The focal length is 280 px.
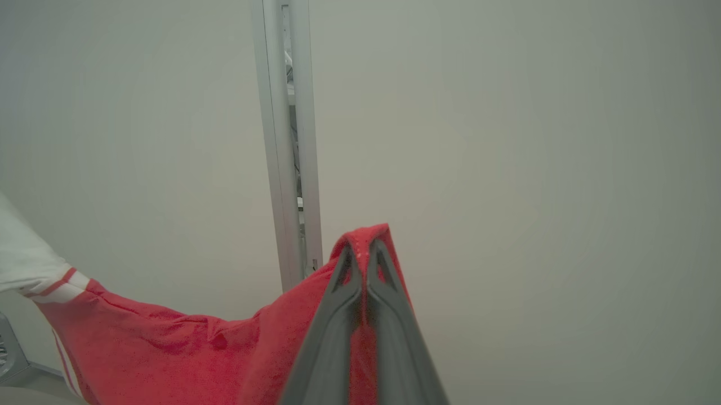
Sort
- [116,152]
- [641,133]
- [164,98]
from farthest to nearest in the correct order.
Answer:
[116,152]
[164,98]
[641,133]

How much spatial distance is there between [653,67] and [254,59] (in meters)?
0.491

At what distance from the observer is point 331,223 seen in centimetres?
44.8

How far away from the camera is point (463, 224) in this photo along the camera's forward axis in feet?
1.261

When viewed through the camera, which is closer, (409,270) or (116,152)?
(409,270)

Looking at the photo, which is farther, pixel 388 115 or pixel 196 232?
pixel 196 232

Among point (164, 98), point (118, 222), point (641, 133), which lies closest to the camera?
point (641, 133)

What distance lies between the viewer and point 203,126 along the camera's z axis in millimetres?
460

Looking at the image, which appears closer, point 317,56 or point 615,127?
point 615,127

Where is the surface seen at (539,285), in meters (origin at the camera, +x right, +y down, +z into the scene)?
(0.245, 0.082, 0.371)

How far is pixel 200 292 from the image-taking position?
568 mm

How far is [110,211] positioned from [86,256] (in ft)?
0.447

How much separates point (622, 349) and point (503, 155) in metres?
0.307

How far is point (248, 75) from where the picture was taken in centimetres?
41.3

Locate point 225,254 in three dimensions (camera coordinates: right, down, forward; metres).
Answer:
(-0.252, 0.056, 0.521)

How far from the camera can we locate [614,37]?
28.0cm

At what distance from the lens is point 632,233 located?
0.321m

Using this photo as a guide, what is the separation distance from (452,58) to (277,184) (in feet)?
1.002

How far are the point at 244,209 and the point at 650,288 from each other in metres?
0.593

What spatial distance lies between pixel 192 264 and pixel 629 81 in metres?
0.722

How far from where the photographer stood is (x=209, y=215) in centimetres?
50.9

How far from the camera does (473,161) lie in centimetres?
36.0

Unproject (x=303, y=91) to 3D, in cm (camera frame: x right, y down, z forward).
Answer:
(-8.0, -19.5, 40.2)
